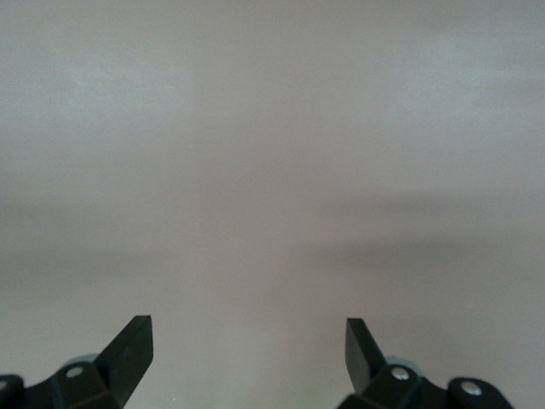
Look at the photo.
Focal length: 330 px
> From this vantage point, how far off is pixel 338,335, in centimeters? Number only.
58.1
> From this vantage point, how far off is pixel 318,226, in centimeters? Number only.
53.4
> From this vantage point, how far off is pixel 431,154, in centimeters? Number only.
51.2
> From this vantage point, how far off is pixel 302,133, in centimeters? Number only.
50.0
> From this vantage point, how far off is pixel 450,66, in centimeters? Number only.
48.4
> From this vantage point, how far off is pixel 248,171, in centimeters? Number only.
51.1
